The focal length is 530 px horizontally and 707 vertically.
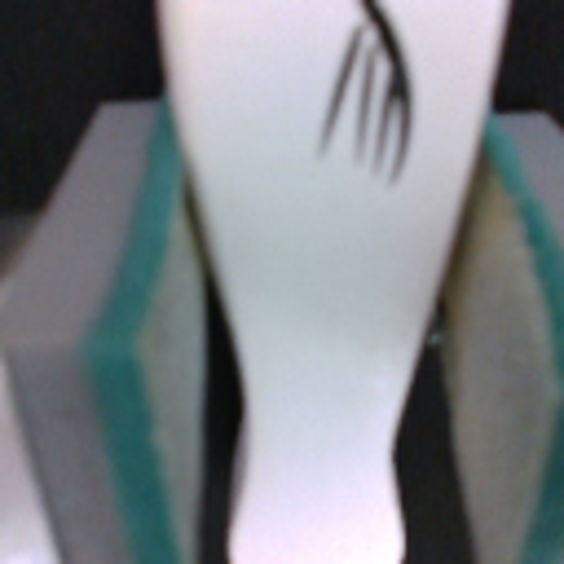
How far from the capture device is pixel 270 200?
0.193ft

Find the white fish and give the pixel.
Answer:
(310, 266)

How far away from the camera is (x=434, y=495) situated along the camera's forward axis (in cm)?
9.1

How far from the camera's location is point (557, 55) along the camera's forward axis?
0.222 feet
